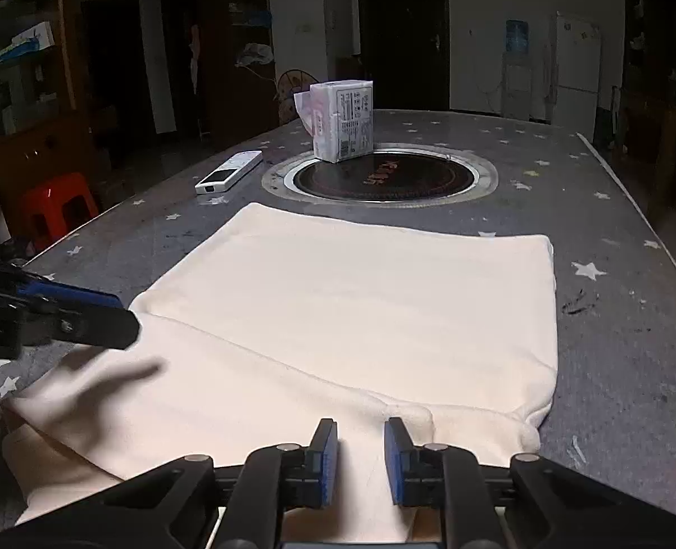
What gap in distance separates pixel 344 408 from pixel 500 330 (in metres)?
0.120

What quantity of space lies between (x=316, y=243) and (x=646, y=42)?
4.683m

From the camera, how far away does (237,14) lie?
3.285 metres

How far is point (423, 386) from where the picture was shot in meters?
0.198

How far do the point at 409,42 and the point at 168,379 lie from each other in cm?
490.1

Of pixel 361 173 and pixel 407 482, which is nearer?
pixel 407 482

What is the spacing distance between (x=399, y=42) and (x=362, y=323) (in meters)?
4.830

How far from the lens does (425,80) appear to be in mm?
4331

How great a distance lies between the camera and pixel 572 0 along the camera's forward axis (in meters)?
3.252

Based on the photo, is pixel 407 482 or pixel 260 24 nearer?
pixel 407 482

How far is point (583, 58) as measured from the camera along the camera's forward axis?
3278 mm

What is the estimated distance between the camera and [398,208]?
42.2cm

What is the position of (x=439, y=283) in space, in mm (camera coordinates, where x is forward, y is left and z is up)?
(276, -68, -5)

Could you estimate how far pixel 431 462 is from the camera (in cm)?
9.1

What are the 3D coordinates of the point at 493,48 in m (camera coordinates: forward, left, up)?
(3.910, -1.655, 2.567)

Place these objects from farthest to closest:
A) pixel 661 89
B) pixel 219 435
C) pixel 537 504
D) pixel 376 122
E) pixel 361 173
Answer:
pixel 661 89
pixel 376 122
pixel 361 173
pixel 219 435
pixel 537 504

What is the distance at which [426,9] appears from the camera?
155.09 inches

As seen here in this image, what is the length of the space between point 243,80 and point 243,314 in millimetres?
3945

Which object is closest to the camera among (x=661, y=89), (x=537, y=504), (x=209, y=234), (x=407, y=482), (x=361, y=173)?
(x=537, y=504)

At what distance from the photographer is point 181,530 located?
5.9 centimetres

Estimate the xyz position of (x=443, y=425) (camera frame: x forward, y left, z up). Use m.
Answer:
(0.143, -0.039, -0.055)

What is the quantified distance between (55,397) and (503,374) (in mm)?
226
